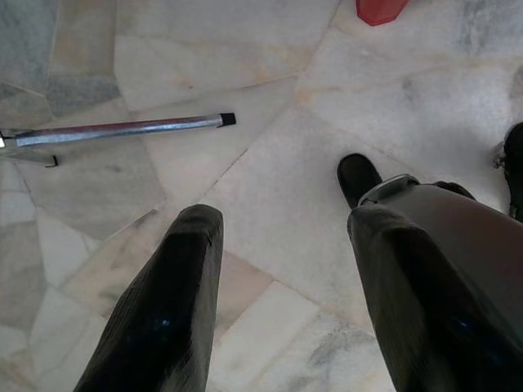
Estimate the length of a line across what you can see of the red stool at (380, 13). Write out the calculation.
True size: about 6.8 cm
Edges: (357, 13), (399, 13)
Size in pixels = 399 - 357 = 42 px
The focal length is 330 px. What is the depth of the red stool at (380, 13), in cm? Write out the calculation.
Distance from the camera = focal length * true size / size in pixels = 330 * 6.8 / 42 = 53.4 cm
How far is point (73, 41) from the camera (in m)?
0.66
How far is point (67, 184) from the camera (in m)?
0.71
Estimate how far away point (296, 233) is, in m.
0.65
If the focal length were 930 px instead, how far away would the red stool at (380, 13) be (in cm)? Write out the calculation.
Distance from the camera = focal length * true size / size in pixels = 930 * 6.8 / 42 = 150.6 cm
